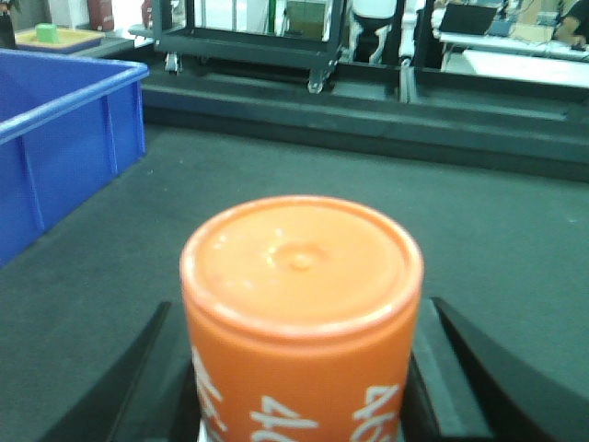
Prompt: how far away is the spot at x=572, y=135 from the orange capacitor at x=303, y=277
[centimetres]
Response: about 114.6 centimeters

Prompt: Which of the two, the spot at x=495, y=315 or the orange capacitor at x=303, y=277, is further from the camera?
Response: the spot at x=495, y=315

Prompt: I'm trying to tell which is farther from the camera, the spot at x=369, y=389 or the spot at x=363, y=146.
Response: the spot at x=363, y=146

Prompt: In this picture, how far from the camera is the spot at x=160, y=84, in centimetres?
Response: about 101.8 centimeters

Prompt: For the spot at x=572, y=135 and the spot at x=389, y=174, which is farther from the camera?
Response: the spot at x=572, y=135

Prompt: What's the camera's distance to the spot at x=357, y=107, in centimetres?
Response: about 111.9 centimeters

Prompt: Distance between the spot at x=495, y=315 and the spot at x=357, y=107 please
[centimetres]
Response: about 67.9 centimeters

